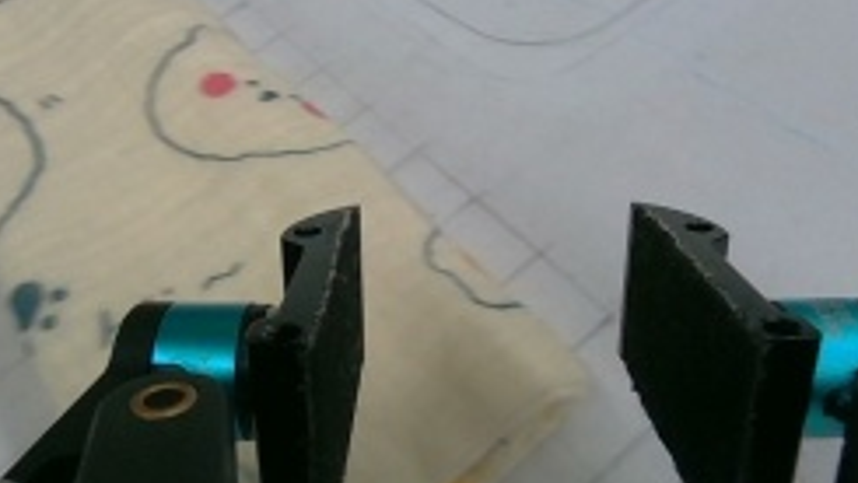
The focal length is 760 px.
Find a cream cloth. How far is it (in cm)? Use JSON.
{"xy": [134, 152], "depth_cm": 16.3}
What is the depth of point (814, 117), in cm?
16.1
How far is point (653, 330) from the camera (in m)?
0.092
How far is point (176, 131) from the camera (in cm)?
16.4
